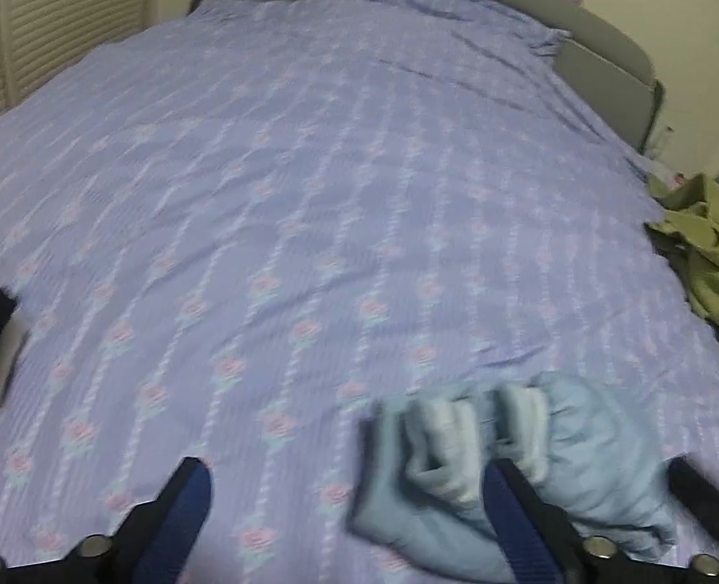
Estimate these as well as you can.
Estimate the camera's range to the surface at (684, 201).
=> Estimated at 0.853 m.
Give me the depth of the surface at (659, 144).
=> It's roughly 1.569 m from the lens.
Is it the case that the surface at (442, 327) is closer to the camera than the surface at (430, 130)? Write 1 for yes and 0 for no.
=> 1
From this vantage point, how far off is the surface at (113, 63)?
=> It's 0.693 m away.
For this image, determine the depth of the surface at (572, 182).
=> About 0.749 m from the camera.
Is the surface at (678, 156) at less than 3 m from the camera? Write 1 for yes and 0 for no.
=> 1
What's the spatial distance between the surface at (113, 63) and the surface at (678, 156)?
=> Around 2.347 m.
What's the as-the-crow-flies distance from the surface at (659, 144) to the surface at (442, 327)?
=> I get 2.015 m.
